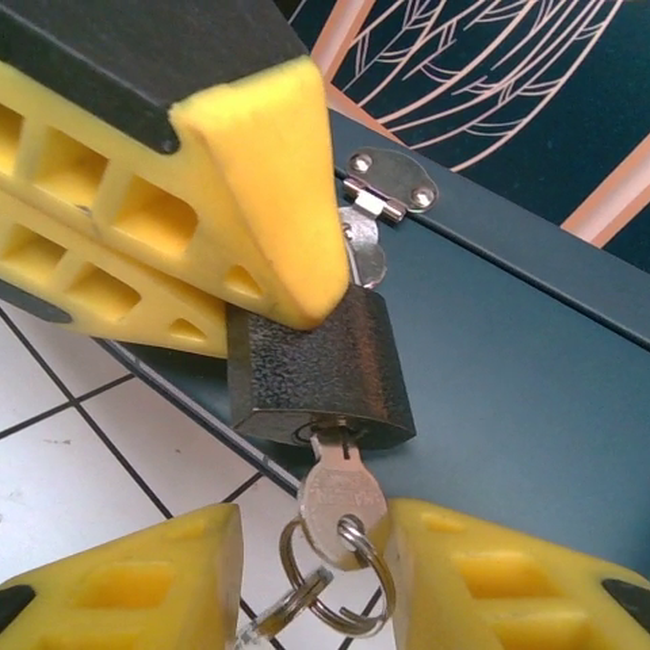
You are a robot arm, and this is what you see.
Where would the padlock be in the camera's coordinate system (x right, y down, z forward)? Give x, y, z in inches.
(0.0, 0.3, 3.1)
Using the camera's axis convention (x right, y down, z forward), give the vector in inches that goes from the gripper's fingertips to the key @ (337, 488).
(0.1, -0.4, -0.4)
